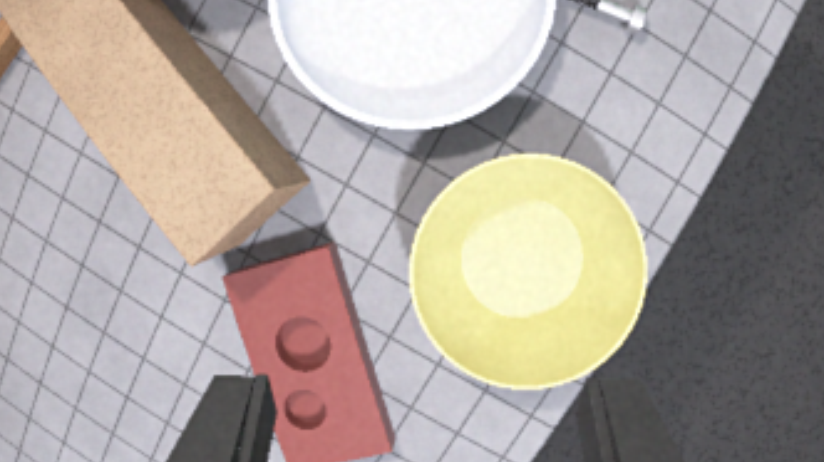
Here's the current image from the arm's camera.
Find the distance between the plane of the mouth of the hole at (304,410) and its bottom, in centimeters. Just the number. 1.0
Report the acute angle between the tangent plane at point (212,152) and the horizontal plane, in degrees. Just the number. 0
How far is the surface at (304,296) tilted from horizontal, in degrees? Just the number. 0
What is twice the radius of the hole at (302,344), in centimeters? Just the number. 3.0
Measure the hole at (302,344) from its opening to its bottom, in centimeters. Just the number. 1.3
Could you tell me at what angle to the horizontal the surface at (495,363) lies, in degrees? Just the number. 68
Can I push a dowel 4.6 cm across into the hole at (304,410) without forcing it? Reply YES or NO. NO.
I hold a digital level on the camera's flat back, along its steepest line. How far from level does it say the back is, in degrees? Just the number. 9
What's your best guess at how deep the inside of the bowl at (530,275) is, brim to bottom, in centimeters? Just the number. 4.5
